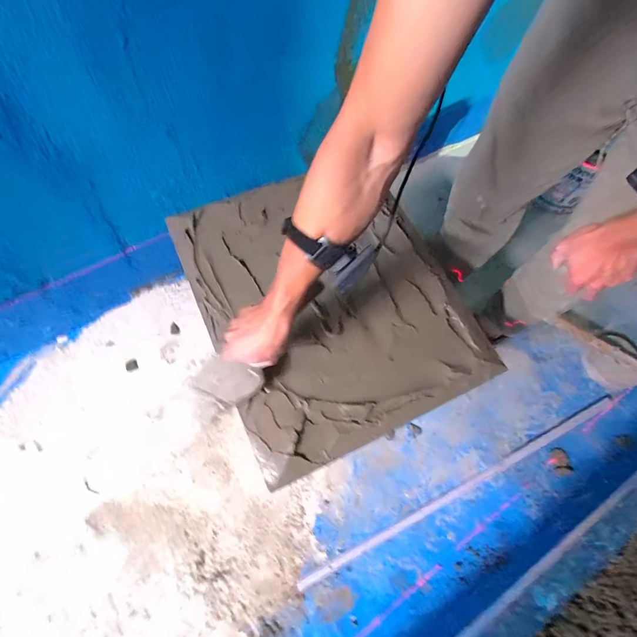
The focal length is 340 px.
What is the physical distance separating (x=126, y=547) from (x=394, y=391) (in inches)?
30.45

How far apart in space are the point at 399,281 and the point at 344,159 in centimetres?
40.0

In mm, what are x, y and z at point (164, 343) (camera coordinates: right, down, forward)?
(-453, 74, 1009)

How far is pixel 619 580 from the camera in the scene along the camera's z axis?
681 millimetres

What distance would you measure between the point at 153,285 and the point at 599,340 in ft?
4.426

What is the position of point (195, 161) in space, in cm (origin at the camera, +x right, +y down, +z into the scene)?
(-28.6, -36.5, 79.6)

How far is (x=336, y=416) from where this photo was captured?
0.616 m

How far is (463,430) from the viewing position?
963 mm

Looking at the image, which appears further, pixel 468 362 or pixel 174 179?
pixel 174 179

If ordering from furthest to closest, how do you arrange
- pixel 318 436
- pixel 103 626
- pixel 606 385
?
pixel 606 385
pixel 103 626
pixel 318 436

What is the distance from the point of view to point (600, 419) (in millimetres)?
1031

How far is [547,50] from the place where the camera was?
0.534 metres

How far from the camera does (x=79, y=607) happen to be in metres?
0.794

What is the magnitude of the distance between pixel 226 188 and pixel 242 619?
1.054m

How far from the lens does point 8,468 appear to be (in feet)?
2.883

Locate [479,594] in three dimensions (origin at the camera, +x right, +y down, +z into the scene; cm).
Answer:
(38.6, 66.3, 82.2)

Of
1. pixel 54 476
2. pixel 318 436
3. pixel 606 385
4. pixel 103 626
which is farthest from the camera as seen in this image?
pixel 606 385

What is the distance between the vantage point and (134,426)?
0.938 meters

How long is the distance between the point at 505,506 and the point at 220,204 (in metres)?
1.046

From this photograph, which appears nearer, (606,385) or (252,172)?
(252,172)

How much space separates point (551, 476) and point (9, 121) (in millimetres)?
1439

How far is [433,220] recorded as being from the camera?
1.331 meters

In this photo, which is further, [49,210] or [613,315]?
[613,315]
